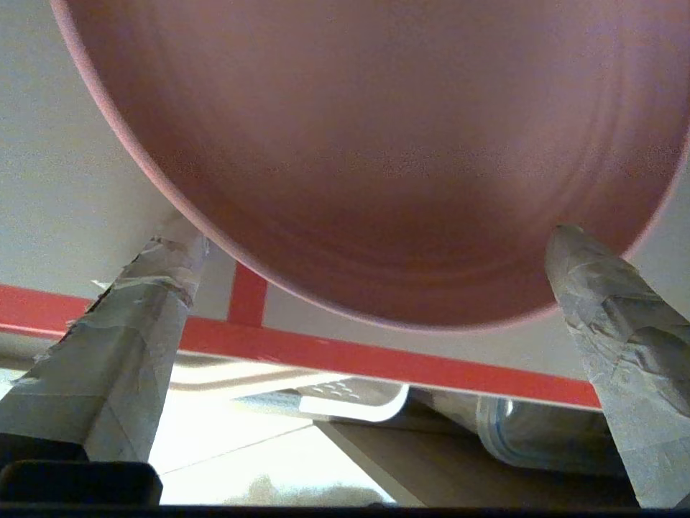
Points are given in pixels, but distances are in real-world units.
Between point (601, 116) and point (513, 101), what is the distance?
0.095 feet

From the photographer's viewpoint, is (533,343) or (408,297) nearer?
(408,297)

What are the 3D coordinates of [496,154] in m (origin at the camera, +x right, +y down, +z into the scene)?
(0.047, -0.032, 0.146)

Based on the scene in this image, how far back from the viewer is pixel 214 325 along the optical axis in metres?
0.116

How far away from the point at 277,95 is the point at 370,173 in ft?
0.105

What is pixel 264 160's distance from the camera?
0.114 m

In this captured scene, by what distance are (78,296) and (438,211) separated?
0.094m

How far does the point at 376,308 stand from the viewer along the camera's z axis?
10.8 cm

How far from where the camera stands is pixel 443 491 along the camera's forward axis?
36.8 centimetres

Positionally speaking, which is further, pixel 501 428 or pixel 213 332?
pixel 501 428

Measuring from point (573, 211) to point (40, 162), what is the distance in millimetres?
146

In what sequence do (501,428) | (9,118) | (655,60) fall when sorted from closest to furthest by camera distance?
(9,118) → (655,60) → (501,428)

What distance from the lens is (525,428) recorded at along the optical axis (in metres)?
0.413

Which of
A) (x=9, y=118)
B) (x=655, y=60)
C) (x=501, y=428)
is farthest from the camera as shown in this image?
(x=501, y=428)

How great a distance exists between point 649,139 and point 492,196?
0.187 feet

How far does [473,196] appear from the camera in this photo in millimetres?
137

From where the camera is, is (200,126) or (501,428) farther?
(501,428)

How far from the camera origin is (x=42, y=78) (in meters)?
0.103

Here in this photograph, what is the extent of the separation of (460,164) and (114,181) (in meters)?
0.094

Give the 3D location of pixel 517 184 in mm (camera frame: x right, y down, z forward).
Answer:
(53, -23, 144)

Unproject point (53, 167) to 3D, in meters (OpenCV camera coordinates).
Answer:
(-0.065, -0.020, 0.102)

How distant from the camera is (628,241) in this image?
138 mm

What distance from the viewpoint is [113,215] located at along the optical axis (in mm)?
106
